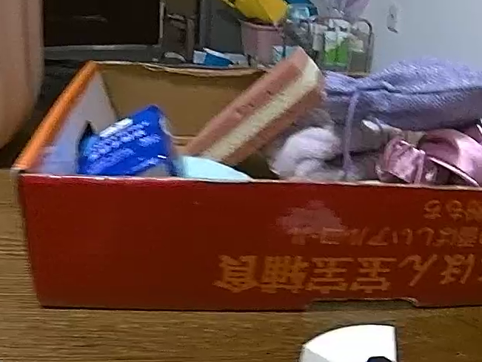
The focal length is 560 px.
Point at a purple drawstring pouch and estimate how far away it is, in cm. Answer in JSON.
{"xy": [424, 94], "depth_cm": 29.2}
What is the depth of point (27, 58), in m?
0.410
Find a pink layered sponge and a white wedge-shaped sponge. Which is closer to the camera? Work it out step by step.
Pink layered sponge: at (261, 109), depth ≈ 35.7 cm
White wedge-shaped sponge: at (343, 356), depth ≈ 20.7 cm
Comparison: 20.7 < 35.7
Closer to the camera: white wedge-shaped sponge
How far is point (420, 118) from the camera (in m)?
0.302
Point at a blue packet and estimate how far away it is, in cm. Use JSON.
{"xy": [124, 141], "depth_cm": 29.9}
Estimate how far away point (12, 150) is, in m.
0.439
